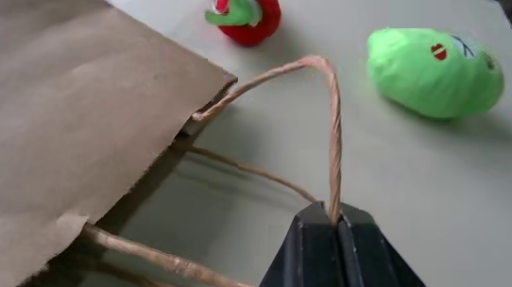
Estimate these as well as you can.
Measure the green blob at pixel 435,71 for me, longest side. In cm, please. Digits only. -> 9.1
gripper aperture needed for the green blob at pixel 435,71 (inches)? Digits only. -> 2.3
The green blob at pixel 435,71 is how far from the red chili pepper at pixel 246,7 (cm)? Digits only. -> 12.8
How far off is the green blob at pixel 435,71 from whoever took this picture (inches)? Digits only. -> 9.4
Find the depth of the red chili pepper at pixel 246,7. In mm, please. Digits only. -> 239
